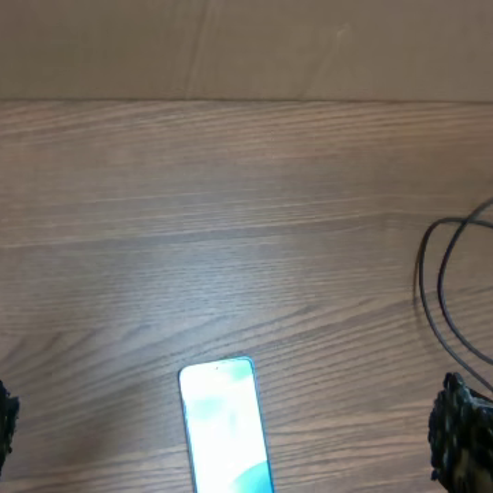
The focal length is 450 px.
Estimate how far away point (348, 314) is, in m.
0.502
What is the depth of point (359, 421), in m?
0.474
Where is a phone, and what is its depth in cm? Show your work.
Pixel: (217, 384)
Endpoints: (187, 436), (261, 424)
Span in pixels = √((261 − 187)² + (436 − 424)²) = 75 px
Real span ≈ 7.4 cm
Distance from the camera = focal length × real span / span in pixels = 450 × 7.4 / 75 = 44.4 cm
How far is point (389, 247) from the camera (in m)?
0.537
